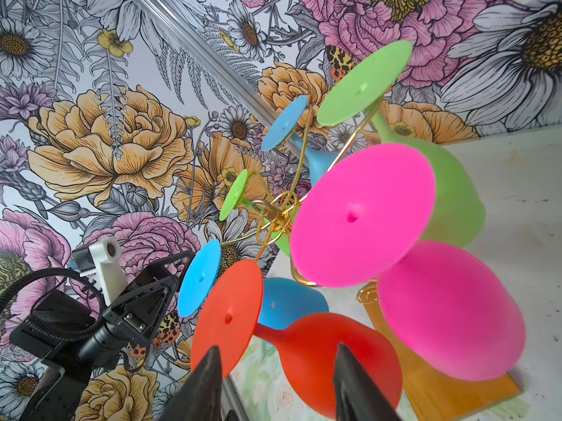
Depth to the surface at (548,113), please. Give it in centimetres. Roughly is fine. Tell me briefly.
About 39cm from the camera.
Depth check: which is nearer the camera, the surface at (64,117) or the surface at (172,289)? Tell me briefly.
The surface at (172,289).
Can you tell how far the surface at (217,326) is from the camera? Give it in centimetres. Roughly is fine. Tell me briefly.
Approximately 16cm.
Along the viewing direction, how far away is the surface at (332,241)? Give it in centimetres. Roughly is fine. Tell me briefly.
About 12cm from the camera.
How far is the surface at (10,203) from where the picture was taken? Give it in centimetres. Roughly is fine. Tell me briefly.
It's about 52cm away.
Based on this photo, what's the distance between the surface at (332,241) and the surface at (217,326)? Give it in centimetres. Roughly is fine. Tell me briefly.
It's about 10cm.
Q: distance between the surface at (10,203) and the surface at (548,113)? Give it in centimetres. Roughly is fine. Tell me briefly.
Approximately 105cm.
